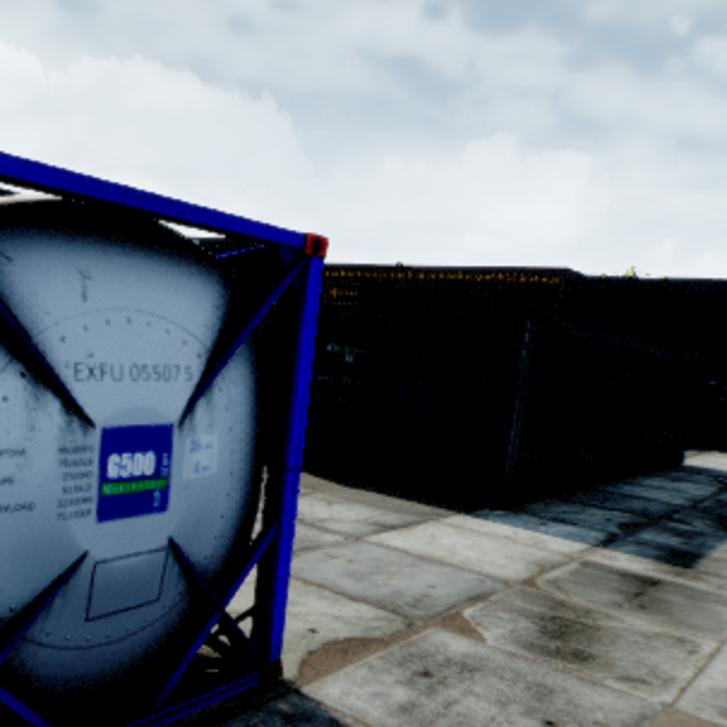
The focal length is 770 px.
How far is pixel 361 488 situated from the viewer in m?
12.9

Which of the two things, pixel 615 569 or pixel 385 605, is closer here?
pixel 385 605

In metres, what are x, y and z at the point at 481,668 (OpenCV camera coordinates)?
(0.89, 2.38, 5.85)

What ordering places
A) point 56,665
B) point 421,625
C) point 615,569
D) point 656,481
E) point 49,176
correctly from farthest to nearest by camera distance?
point 656,481 → point 615,569 → point 421,625 → point 56,665 → point 49,176

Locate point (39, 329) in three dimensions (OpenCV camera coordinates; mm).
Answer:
(-1531, -150, 3490)

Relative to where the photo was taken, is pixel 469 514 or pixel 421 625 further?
pixel 469 514

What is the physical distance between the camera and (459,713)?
197 inches

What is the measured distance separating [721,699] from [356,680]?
9.23 feet

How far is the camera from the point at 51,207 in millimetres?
3686

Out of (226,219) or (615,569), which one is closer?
(226,219)

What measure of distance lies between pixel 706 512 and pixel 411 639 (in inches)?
401

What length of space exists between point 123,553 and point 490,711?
2824 mm

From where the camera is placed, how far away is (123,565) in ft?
12.7

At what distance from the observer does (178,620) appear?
4.45 m

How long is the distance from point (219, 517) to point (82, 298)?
5.35 ft

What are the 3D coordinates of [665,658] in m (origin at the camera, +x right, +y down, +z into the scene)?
(2.53, 2.55, 6.64)

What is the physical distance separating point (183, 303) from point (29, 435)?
4.02 ft

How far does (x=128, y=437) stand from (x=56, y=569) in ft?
2.50

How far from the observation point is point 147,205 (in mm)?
3870

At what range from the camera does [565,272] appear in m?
31.2

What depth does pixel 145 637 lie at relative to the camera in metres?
4.21

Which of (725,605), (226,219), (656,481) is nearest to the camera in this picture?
(226,219)

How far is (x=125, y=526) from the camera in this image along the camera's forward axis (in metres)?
3.88
